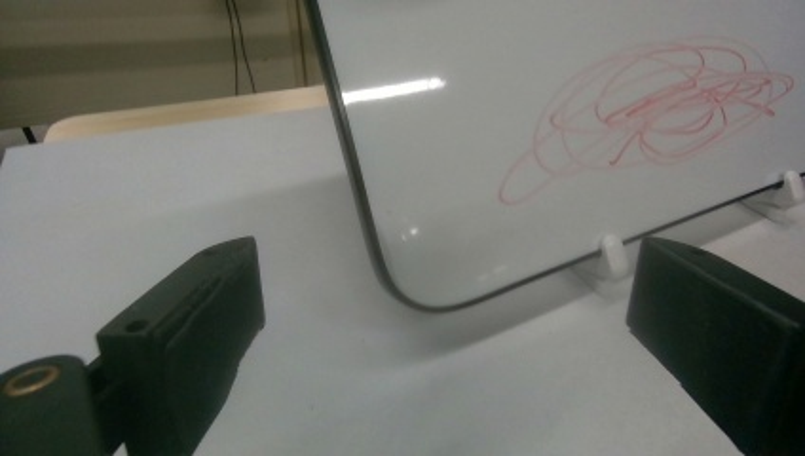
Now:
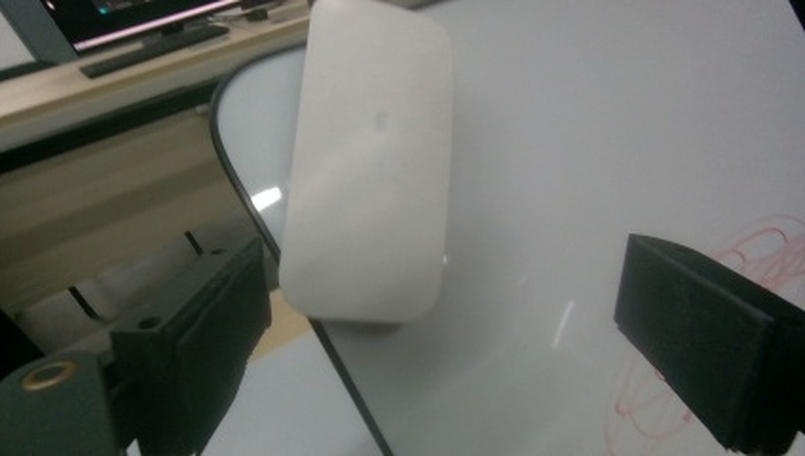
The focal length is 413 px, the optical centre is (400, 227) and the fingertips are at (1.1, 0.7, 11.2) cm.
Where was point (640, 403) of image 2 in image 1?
[574, 128]
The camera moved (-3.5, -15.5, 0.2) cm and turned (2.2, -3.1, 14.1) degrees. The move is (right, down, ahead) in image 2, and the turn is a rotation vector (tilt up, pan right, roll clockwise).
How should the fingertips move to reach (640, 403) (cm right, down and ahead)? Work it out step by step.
Match in image 1: (574, 128)
Lens distortion: small
With the camera's turn undone = (574, 128) rotated by (-2.2, 3.1, -14.1) degrees = (571, 100)
Shift in y = 100 - 403 = -303 px
Pixels from centre = 100 - 227 = -127 px
Depth = (focal length * move down - pixels from centre * move ahead) / shift = (413 * (-15.5) - (-127) * 0.2) / (-303) = (-6401.5 - (-25.4)) / (-303) = -6376.1 / (-303) = 21.0 cm
Right of the camera ~ 12.4 cm
Down from the camera ~ 9.1 cm
From the fingertips = (right, down, depth) - fingertips = (12.4, 9.1, 21.0) - (1.1, 0.7, 11.2) = (11.3, 8.4, 9.8) cm
If I closed now, would that point be between the fingertips? no
